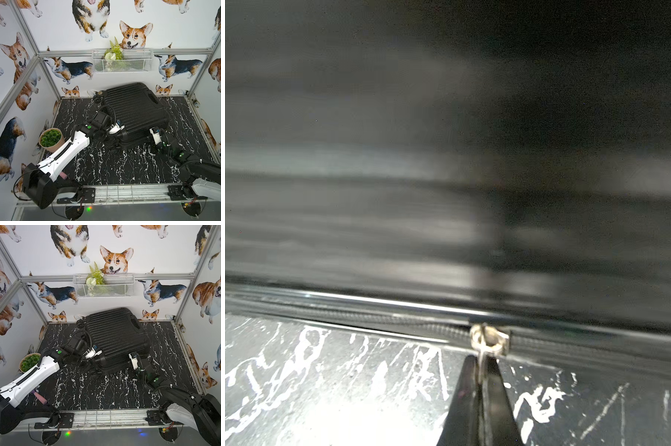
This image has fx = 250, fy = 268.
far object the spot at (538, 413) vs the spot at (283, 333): spot at (283, 333)
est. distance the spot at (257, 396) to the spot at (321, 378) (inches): 2.0
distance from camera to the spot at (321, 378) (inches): 7.9
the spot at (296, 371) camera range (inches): 8.2
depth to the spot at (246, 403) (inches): 8.2
